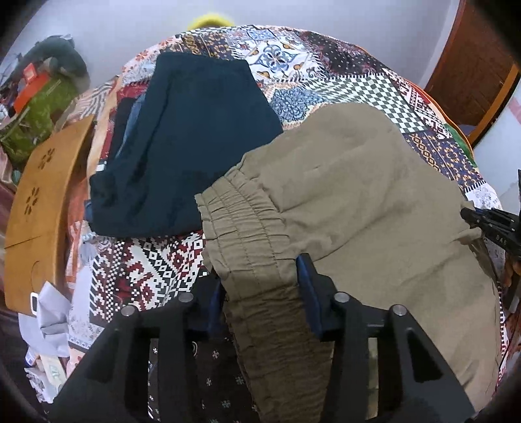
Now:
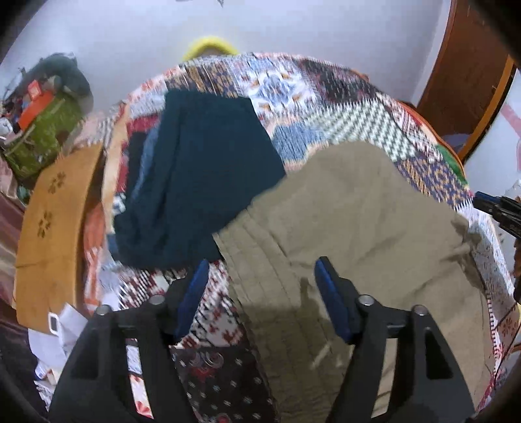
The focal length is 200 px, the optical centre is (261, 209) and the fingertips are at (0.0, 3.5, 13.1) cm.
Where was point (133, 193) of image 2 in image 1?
[115, 157]
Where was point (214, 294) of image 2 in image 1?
[194, 268]
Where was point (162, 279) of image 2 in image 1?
[139, 250]
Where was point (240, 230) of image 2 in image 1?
[227, 187]
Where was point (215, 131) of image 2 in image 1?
[207, 91]
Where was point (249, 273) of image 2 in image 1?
[234, 236]
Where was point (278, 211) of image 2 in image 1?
[272, 165]
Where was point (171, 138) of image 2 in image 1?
[159, 99]
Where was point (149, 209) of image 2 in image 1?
[128, 169]
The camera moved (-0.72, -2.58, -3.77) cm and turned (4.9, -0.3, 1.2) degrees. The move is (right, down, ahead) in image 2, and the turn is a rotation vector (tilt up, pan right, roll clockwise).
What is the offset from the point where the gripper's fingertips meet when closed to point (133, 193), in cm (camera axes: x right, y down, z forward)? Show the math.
Same point in image 1: (115, 157)
Lens distortion: too large to triangulate
Estimated depth ≈ 26.6 cm
Right of the camera ≈ -20.0 cm
Down from the camera ≈ -2.5 cm
Offset = (right, down, depth) - fingertips = (-20.0, -2.5, 26.6) - (0.0, 3.5, 13.1) = (-20.0, -6.0, 13.5) cm
If I closed now, would that point be between the fingertips? no
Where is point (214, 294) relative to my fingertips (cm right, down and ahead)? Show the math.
Same point in image 1: (194, 268)
Lens distortion: small
Without the rotation = (194, 268) rotated by (-4.9, 0.3, -1.2) degrees = (195, 288)
Disparity in x = 195 - 214 = -19 px
Pixels from centre = 195 - 261 = -66 px
Depth = (focal length * move right - pixels from centre * move ahead) / disparity = (200 * (-0.72) - (-66) * (-3.77)) / (-19) = (-144 - 248.82) / (-19) = -392.82 / (-19) = 20.7 cm
Right of the camera ≈ -5.4 cm
Down from the camera ≈ 9.6 cm
Offset = (right, down, depth) - fingertips = (-5.4, 9.6, 20.7) - (0.0, 3.5, 13.1) = (-5.4, 6.1, 7.6) cm
If I closed now, would that point be between the fingertips? no
